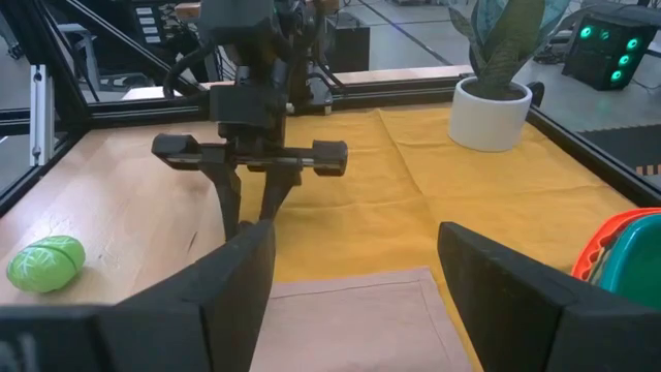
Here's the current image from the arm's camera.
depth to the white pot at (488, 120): 437 millimeters
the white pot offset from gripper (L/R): right by 197 millimeters
